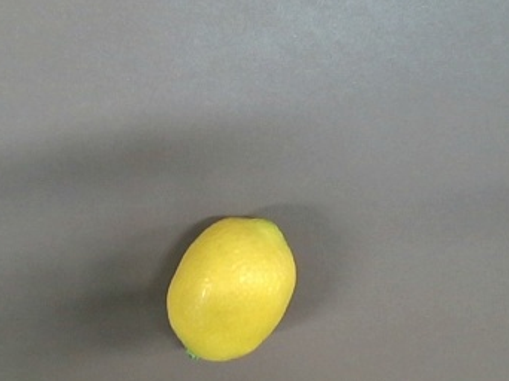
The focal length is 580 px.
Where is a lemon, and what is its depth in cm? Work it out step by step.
Position in the image: (229, 292)
Opposite edges: (197, 356), (265, 220)
Size in the image = √((265 − 197)² + (356 − 220)²) = 152 px
Actual size ≈ 8.4 cm
Distance from the camera = focal length × actual size / size in the image = 580 × 8.4 / 152 = 32.1 cm
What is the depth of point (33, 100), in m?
0.332
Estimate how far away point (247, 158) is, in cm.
33.8
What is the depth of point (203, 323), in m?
0.304
